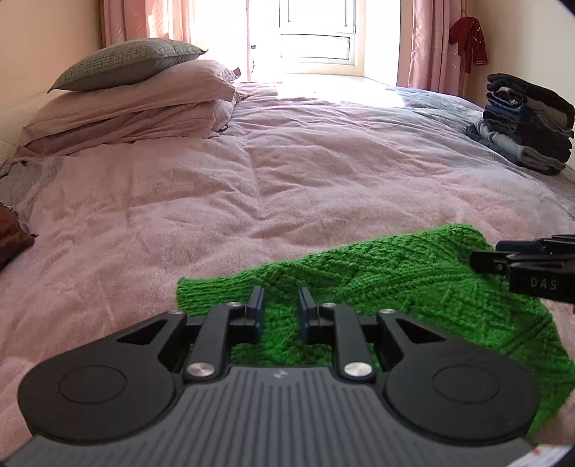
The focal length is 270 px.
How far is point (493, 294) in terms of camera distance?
14.5 centimetres

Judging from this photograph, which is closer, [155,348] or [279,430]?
[279,430]

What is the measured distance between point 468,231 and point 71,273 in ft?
1.269

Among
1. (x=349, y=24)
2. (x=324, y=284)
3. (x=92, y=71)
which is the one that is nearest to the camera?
(x=324, y=284)

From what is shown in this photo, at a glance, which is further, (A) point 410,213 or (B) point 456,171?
(B) point 456,171

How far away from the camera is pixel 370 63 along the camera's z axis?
2.174 meters

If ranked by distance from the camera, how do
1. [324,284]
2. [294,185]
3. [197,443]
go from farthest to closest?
[294,185] → [324,284] → [197,443]

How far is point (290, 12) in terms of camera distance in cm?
193.2

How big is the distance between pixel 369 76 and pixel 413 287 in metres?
2.735

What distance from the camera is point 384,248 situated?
7.08 inches

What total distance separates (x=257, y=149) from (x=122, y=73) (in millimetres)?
470

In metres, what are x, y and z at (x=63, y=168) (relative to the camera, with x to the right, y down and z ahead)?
(-0.502, -0.140, 0.461)

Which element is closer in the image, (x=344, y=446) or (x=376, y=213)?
(x=344, y=446)

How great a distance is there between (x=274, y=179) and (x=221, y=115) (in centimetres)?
32.2

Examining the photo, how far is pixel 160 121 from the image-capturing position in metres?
0.591

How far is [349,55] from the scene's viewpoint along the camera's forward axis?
2.288 metres

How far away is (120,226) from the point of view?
32.5 cm

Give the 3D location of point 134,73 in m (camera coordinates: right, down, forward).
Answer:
(-0.393, -0.419, 0.557)

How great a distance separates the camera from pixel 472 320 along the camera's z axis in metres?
0.131

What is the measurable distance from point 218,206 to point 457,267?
0.945 feet

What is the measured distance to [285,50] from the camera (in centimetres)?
225.6

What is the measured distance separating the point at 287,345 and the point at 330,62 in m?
2.871

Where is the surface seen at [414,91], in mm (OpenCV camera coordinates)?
(694, -699, 1112)
